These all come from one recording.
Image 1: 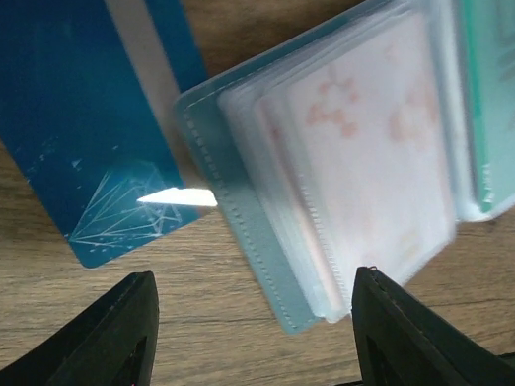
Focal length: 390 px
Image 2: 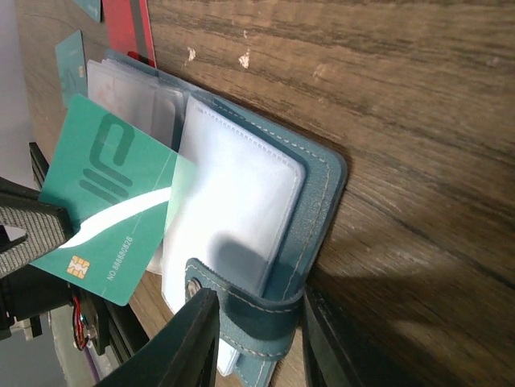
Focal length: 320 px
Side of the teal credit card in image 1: right.
